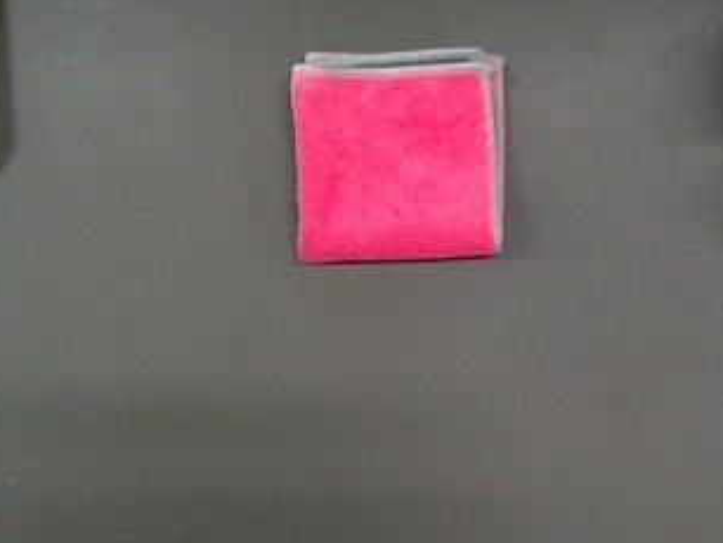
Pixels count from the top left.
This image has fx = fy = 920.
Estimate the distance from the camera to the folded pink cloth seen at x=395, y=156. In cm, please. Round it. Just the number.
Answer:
54
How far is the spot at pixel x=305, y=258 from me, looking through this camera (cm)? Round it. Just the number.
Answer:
56
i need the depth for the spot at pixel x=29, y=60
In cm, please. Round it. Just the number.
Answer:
59
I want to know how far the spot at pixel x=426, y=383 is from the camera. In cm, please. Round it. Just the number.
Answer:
57
